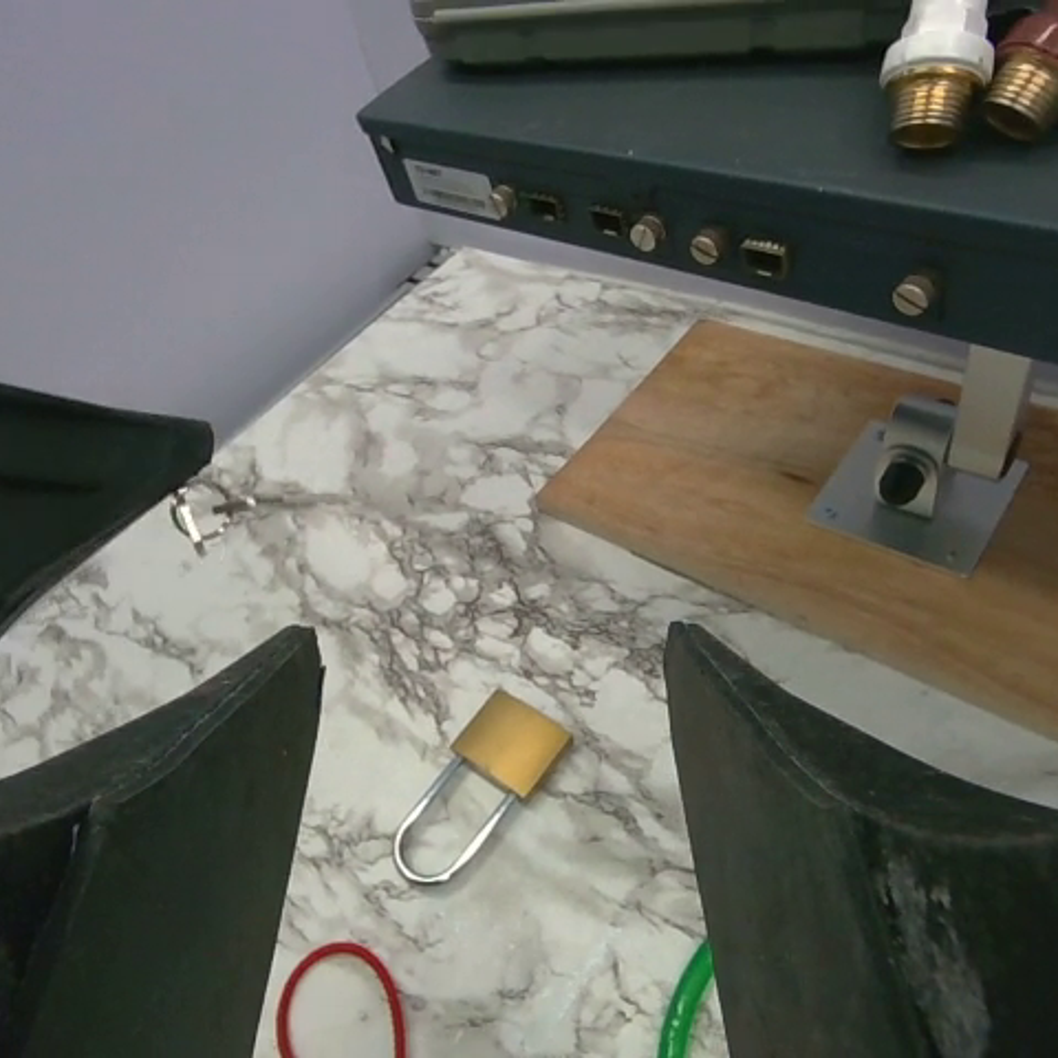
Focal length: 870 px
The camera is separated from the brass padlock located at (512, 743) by 48.7 cm.
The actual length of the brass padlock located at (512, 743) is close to 11.3 cm.
